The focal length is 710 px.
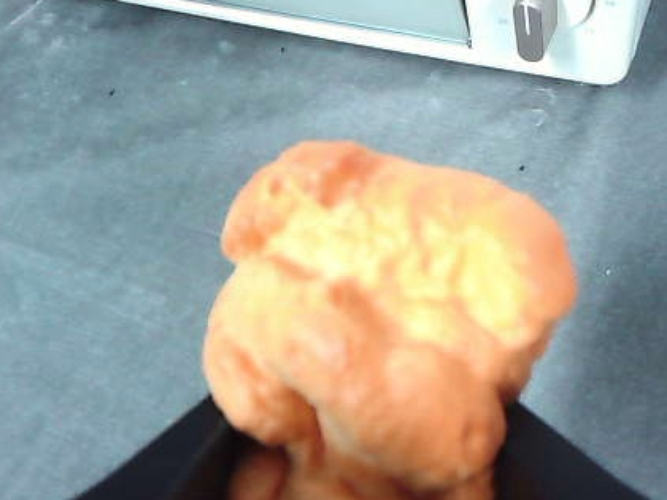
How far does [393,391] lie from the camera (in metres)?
0.085

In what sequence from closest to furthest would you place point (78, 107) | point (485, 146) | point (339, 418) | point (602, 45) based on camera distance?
point (339, 418) < point (602, 45) < point (485, 146) < point (78, 107)

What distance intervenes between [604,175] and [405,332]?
0.809 feet

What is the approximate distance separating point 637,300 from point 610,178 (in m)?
0.056

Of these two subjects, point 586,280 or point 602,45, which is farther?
point 586,280

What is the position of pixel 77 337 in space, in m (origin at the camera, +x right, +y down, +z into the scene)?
(-0.121, 0.041, 0.344)

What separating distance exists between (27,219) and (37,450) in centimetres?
12.0

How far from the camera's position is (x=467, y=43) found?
1.006ft

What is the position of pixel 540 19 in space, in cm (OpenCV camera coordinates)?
(7.2, -8.0, 24.5)

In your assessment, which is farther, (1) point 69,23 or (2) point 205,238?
(1) point 69,23

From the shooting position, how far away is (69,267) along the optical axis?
14.22 inches

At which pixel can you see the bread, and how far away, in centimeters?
[389,305], 9.1 centimeters

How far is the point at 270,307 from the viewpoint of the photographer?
92 mm

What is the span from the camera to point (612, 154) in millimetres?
310

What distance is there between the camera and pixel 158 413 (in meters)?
0.319

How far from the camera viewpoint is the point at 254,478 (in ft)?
0.321

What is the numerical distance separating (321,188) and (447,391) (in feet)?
0.106

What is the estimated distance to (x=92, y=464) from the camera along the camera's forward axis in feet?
1.043
